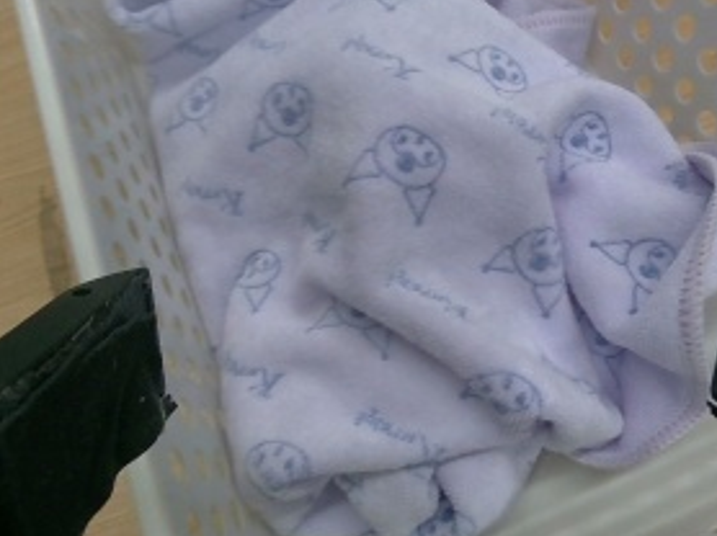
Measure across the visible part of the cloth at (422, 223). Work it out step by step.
Physical size ≈ 19.4 cm
Endpoints: (192, 285), (707, 147)
Apparent size = √((707 - 192)² + (285 - 147)²) = 533 px
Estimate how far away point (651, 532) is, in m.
0.188
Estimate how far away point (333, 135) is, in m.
0.172
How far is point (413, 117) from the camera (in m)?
0.162
